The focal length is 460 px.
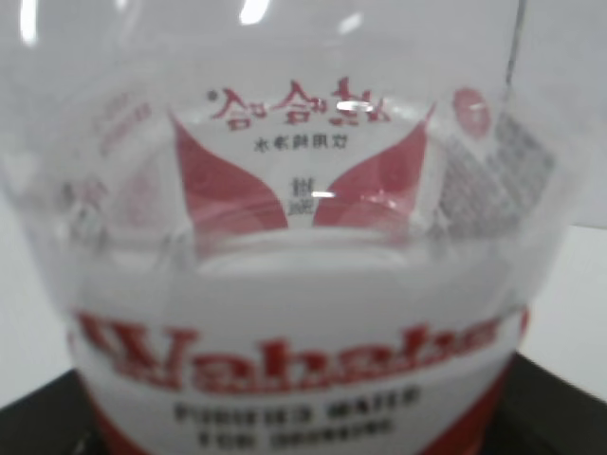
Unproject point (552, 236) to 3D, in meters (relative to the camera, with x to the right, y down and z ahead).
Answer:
(0.147, 0.016, 0.280)

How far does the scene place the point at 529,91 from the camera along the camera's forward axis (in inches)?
10.90

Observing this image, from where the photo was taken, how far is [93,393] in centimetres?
7.2

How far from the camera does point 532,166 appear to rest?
1.041ft

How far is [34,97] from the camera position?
1.107 ft

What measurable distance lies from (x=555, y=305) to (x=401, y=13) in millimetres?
183

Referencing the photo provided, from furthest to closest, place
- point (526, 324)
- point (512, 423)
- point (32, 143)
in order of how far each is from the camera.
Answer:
1. point (32, 143)
2. point (526, 324)
3. point (512, 423)

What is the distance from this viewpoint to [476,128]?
0.327 meters

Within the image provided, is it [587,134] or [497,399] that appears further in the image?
[587,134]

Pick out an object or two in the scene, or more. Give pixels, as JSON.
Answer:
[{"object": "bottle", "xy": [293, 313]}]

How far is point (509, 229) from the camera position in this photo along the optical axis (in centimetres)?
28.9

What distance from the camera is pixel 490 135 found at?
325 mm

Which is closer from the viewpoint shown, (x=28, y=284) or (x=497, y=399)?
(x=497, y=399)

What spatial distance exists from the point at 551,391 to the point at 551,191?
0.871 feet

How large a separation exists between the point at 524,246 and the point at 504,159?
0.077 m

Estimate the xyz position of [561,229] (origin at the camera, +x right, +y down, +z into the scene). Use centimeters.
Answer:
(15.5, 1.2, 28.4)

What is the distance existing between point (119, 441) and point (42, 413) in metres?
0.012

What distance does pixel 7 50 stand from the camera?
320mm
